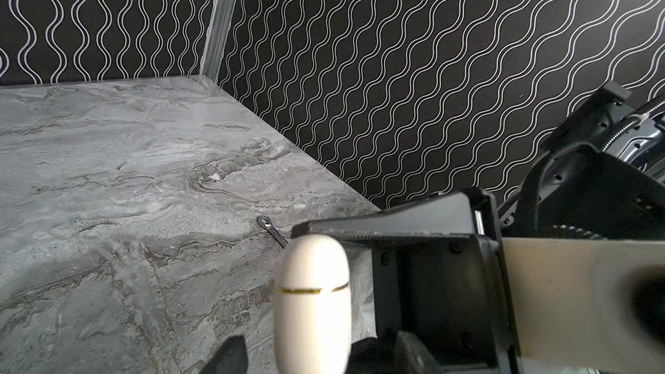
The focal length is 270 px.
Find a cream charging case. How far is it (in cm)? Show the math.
Pixel: (310, 313)
Opposite edges: (273, 317), (352, 314)
Size in the image = sqrt((352 - 273)**2 + (317 - 314)**2) = 79 px
Actual size ~ 2.6 cm
Distance from the camera = focal length * actual size / size in the image = 270 * 2.6 / 79 = 8.9 cm
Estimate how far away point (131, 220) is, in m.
0.38
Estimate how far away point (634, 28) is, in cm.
47.1
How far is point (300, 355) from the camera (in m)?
0.08
